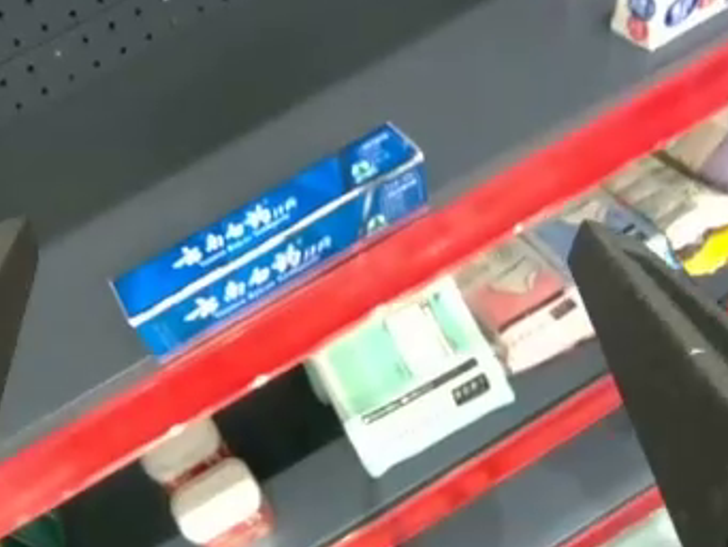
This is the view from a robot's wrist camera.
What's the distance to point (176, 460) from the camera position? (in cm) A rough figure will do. 69 centimeters
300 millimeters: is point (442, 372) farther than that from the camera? Yes
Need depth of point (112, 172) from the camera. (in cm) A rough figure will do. 48 centimeters
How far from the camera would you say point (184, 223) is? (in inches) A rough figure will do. 17 inches
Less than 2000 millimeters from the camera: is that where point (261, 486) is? Yes
